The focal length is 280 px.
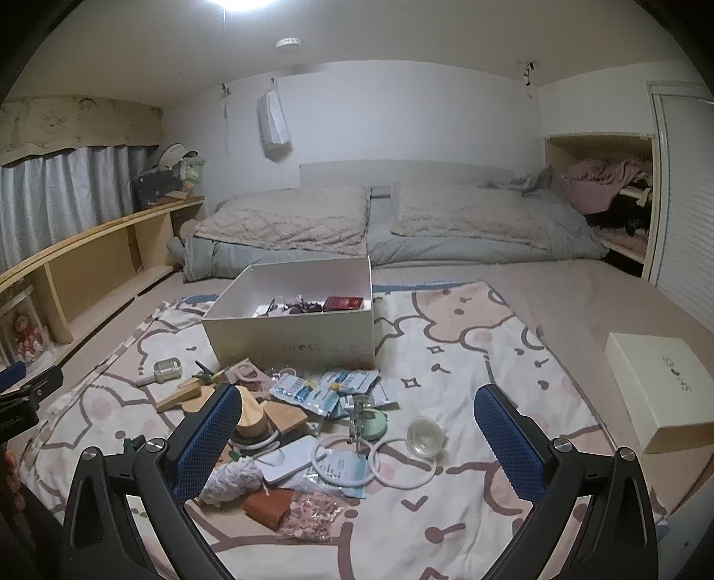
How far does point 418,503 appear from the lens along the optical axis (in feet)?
0.767

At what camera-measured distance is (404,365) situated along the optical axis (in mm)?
468

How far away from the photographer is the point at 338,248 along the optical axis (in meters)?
0.979

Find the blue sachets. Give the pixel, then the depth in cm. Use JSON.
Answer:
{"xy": [313, 393], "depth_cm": 37.3}

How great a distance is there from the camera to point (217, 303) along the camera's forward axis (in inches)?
19.63

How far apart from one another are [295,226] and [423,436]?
894 mm

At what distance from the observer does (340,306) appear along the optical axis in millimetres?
635

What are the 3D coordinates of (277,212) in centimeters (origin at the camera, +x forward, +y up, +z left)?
(104.2, 38.4, 33.5)

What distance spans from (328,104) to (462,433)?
1.431m

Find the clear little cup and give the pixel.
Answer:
[424, 437]

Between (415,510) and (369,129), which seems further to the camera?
(369,129)

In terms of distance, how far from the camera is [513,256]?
947 mm

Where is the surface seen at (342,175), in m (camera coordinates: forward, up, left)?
(1.252, 0.651, 0.083)

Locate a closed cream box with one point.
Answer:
(656, 388)

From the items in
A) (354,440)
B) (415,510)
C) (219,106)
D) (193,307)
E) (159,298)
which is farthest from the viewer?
(219,106)

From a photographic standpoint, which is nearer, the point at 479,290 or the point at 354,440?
the point at 354,440

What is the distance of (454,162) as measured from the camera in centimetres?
123.3

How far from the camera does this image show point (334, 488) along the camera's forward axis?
0.254m

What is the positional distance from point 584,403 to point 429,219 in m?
0.856

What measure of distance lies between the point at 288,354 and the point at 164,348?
0.339 meters
